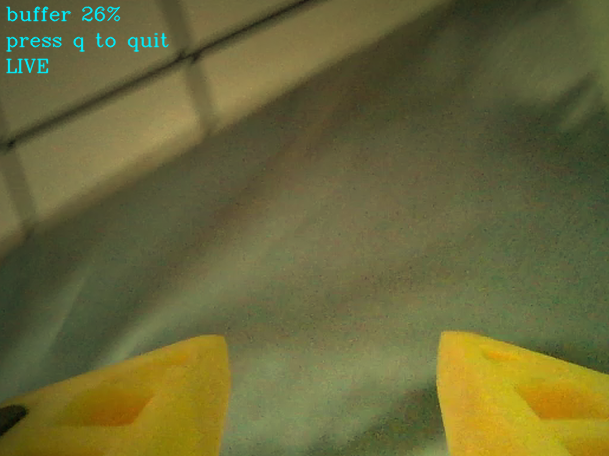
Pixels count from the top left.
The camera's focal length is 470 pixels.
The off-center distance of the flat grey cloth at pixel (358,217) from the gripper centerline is 1 cm to the right.
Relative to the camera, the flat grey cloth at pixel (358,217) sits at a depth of 15 cm.
